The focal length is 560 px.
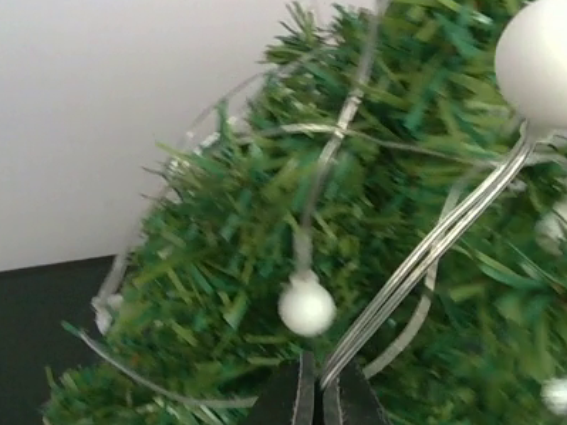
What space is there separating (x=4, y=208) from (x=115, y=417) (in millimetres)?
474

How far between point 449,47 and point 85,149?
509 millimetres

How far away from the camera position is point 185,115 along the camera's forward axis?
23.24 inches

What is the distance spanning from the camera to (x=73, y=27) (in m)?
0.507

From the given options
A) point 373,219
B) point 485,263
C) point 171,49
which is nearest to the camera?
point 485,263

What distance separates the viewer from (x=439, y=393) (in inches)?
5.79

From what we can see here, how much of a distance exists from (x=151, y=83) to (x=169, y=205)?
43.9cm

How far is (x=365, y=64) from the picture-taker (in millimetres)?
144

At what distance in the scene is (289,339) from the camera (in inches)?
6.55

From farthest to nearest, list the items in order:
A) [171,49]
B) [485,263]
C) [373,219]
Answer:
[171,49]
[373,219]
[485,263]

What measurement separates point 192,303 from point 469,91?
95mm

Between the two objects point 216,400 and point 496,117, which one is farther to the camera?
point 216,400

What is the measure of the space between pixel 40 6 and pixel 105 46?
2.47 inches

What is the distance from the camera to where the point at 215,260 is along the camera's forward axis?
6.21 inches

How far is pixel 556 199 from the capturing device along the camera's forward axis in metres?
0.168

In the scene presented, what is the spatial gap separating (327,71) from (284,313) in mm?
70

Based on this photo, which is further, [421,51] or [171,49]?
[171,49]

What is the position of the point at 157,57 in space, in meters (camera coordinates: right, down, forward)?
(-0.123, -0.151, 0.546)

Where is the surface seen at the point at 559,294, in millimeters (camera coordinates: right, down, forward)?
(66, 20, 129)

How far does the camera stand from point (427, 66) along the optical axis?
0.443 feet

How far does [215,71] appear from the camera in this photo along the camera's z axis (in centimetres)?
57.1

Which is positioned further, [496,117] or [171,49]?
[171,49]

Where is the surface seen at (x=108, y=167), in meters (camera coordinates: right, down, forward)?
(-0.184, -0.048, 0.599)
